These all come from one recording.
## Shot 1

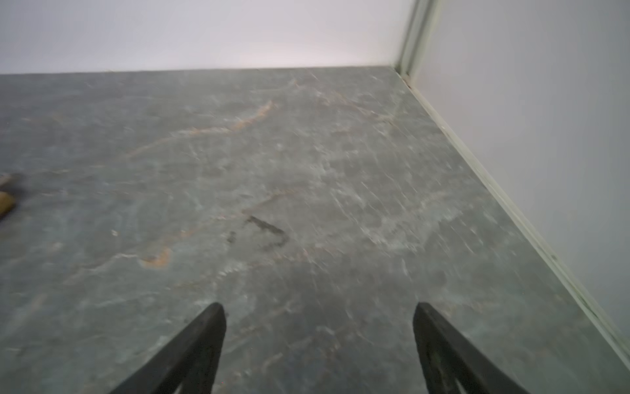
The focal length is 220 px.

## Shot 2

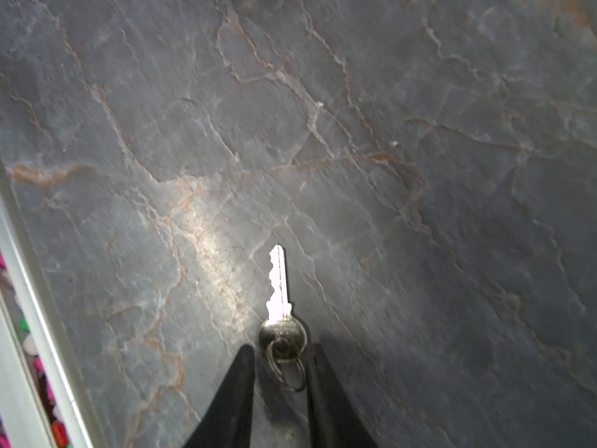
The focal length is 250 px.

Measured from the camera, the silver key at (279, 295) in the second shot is 10.5 cm away.
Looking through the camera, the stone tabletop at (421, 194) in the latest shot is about 10.4 cm away.
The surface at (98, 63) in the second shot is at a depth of 11.2 cm.
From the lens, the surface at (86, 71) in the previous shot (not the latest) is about 34.5 cm away.
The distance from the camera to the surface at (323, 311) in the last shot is 10.4 cm.
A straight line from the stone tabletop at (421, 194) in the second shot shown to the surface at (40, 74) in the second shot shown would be 18.7 cm long.
